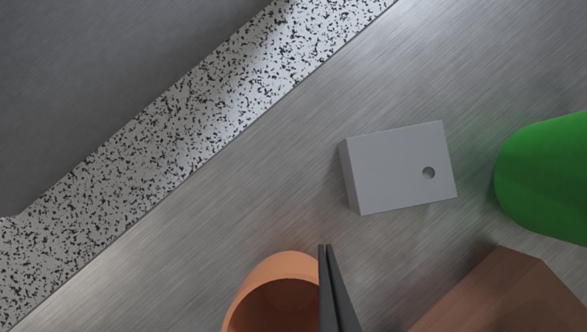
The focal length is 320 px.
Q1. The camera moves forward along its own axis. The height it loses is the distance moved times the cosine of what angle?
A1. 1°.

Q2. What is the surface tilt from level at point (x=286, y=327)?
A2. 78°.

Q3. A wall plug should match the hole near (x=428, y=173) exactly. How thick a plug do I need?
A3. 0.3 in.

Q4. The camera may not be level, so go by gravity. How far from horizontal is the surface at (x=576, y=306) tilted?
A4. 0°.

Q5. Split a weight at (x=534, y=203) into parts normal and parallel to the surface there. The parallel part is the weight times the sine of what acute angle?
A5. 88°.

